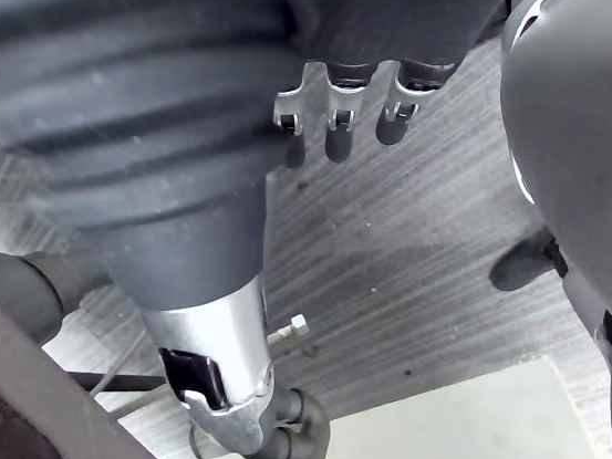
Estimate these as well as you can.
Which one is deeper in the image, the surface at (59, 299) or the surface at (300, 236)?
The surface at (300, 236).
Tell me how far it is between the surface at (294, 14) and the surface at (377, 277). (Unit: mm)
661 millimeters.
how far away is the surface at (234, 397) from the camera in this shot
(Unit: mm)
72 millimeters.
